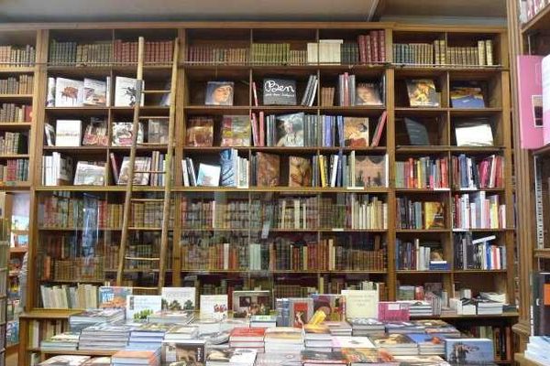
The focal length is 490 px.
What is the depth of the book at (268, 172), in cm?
480.5
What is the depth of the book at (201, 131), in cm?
489.5
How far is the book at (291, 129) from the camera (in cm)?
478.9
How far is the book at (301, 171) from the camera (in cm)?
483.2
